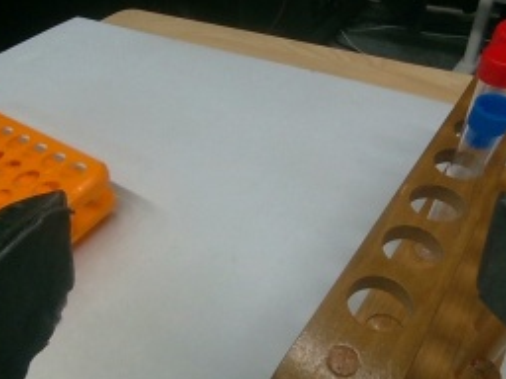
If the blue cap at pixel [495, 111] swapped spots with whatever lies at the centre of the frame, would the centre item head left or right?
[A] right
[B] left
[A] right
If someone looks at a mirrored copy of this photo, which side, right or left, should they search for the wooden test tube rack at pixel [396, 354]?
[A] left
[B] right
[A] left
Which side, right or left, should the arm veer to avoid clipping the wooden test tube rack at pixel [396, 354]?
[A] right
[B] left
[B] left
